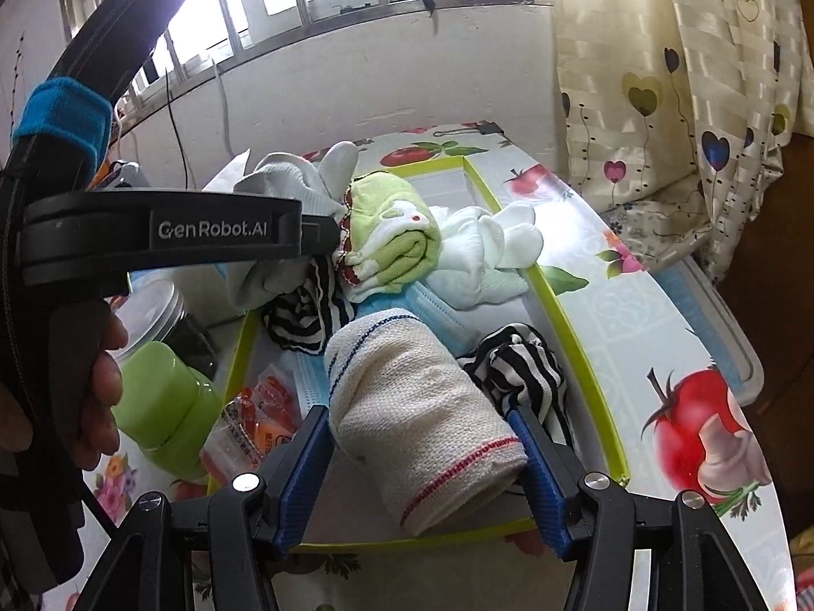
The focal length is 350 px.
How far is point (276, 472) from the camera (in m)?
0.079
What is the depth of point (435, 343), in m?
0.121
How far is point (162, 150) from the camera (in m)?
0.535
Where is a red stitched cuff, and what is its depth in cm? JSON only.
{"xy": [420, 415], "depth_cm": 9.5}
